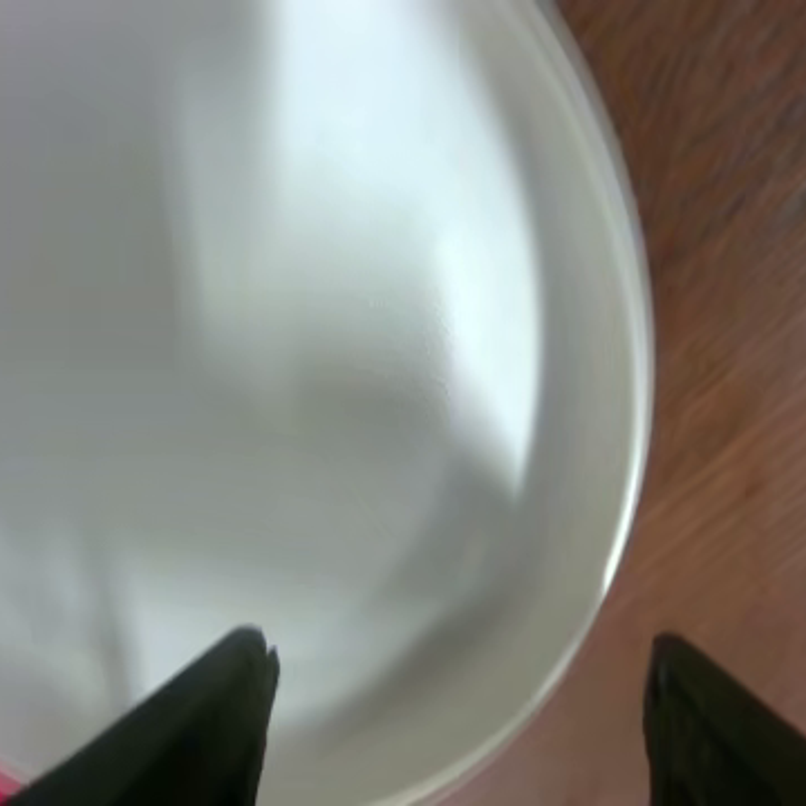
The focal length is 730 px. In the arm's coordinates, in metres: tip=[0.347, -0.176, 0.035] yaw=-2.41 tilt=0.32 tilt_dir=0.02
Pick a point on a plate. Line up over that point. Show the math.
Plate: at (198, 336)
Spot straight below the gripper: (504, 549)
Error right in the picture ≈ -0.059 m
Error up in the picture ≈ 0.036 m
Picture right, in the arm's axes = (cos(yaw), sin(yaw)) = (cos(-2.41), sin(-2.41)) = (-0.744, -0.668)
Picture up, in the arm's axes = (-sin(yaw), cos(yaw)) = (0.668, -0.744)
Move = error right · picture right + error up · picture up = -0.059 · (-0.744, -0.668) + 0.036 · (0.668, -0.744) = (0.068, 0.013) m
New position = tip + move = (0.347, -0.176) + (0.068, 0.013) = (0.415, -0.163) m
Length of the move = √(0.068² + 0.013²) = 0.069 m
Lined up before the move (within 0.02 m)? 0.069 ≥ 0.02, so no
